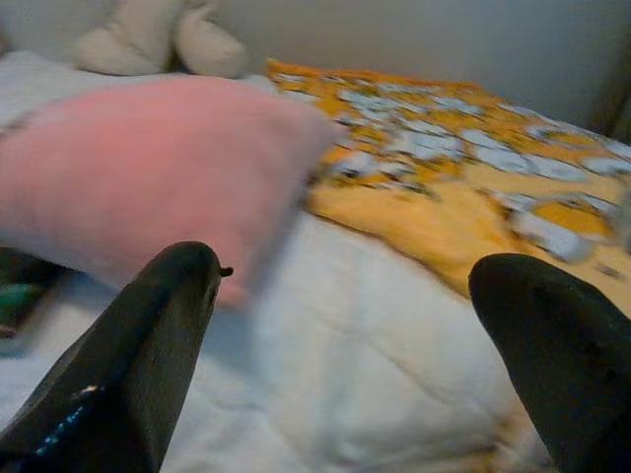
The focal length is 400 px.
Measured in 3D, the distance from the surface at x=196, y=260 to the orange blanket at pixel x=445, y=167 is 640mm.
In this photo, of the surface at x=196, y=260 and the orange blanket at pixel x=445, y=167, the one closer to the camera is the surface at x=196, y=260.
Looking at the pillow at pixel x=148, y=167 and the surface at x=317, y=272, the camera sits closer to the pillow at pixel x=148, y=167.
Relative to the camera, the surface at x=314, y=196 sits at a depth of 505mm.
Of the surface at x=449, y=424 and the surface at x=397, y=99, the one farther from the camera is the surface at x=397, y=99.
